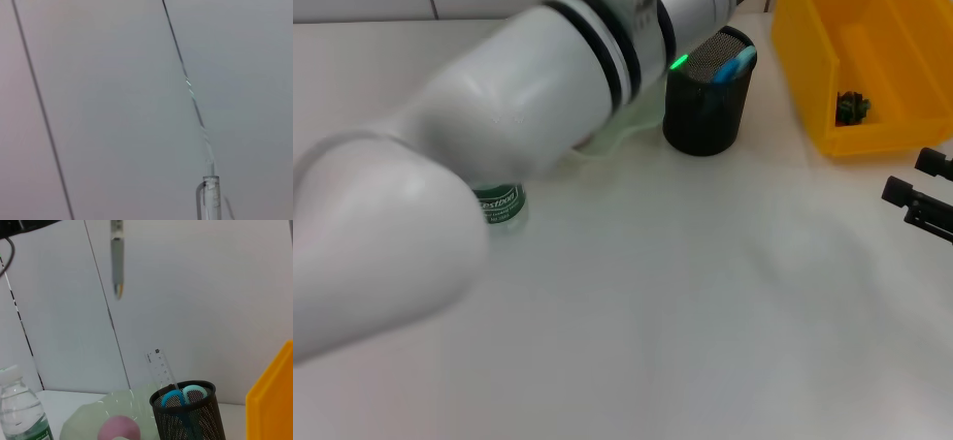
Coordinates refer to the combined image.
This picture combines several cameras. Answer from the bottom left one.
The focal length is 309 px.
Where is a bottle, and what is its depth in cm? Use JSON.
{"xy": [22, 425], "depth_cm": 42.4}
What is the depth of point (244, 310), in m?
0.49
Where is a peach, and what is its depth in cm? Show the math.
Pixel: (118, 433)
Edge pixels: (98, 433), (138, 427)
Size in the image = √((138 − 98)² + (433 − 427)²) = 40 px
Physical size ≈ 6.2 cm
Distance = focal length × physical size ÷ size in the image = 309 × 6.2 ÷ 40 = 47.9 cm
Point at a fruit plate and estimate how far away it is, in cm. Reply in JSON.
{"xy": [81, 438], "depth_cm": 50.1}
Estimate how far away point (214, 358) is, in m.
0.56
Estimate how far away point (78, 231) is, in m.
0.67
